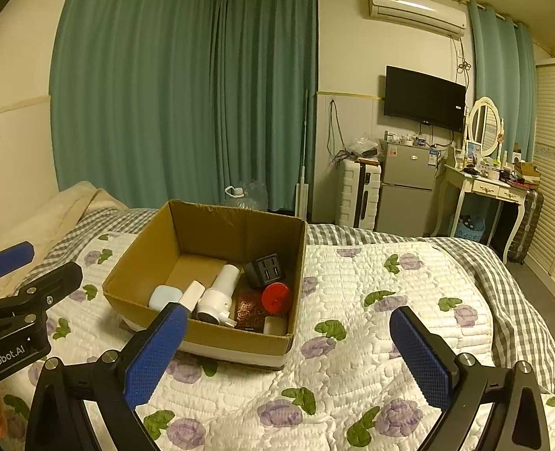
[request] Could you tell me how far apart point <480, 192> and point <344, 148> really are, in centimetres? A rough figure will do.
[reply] 118 centimetres
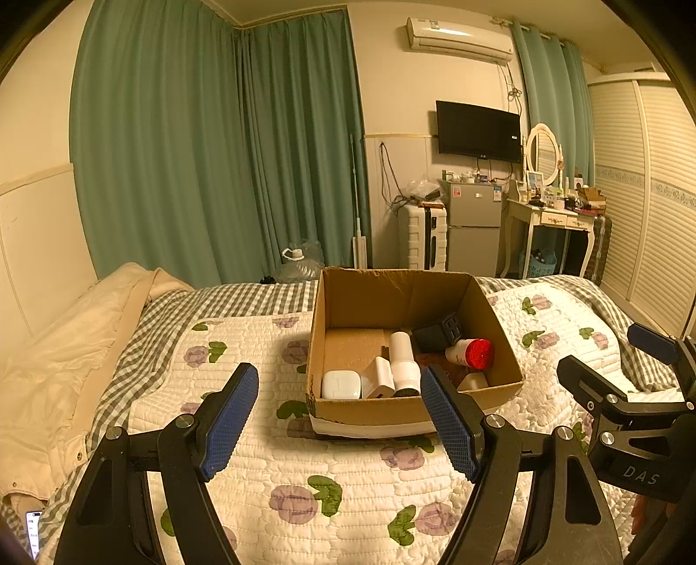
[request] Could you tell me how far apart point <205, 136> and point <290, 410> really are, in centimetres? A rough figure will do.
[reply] 163 centimetres
